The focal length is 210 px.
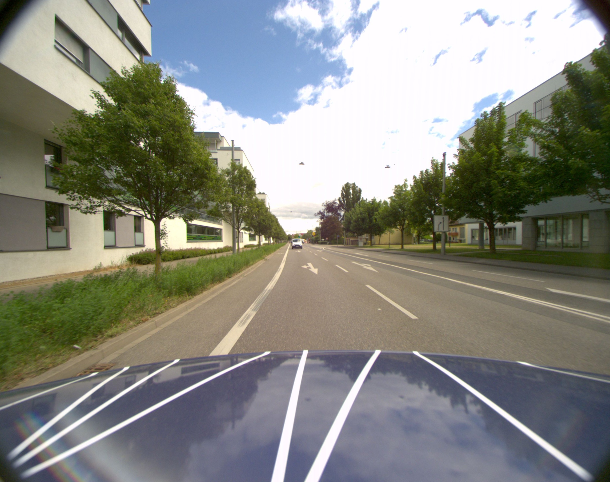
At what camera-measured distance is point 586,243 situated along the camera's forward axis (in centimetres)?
1721

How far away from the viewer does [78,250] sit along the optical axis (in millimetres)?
11243

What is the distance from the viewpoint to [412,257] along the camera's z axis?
21240 mm

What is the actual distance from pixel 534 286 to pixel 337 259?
11694 millimetres

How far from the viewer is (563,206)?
18297 mm

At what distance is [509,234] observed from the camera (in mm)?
38510

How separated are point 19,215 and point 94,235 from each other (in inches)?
133

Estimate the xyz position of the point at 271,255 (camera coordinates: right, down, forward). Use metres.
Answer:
(-3.92, 1.29, 24.01)

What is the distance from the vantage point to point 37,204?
9527 mm

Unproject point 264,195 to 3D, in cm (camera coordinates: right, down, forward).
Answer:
(-1330, -1541, 6886)

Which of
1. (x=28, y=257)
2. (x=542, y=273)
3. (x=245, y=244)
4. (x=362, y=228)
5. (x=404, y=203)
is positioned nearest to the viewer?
(x=28, y=257)

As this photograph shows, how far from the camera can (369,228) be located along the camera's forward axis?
43.6m

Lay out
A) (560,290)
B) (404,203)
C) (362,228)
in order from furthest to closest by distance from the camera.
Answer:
(362,228)
(404,203)
(560,290)

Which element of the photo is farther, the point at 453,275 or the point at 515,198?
the point at 515,198

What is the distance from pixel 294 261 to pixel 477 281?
11339mm

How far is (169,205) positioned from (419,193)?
25446 millimetres

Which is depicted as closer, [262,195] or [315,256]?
[315,256]

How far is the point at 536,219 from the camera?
20.7 m

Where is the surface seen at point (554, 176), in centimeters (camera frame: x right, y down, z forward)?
(1294, -348, 1115)

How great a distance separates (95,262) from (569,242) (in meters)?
40.1

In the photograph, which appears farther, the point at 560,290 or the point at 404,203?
the point at 404,203

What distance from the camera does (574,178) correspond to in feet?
33.6

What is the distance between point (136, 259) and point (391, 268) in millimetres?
16161
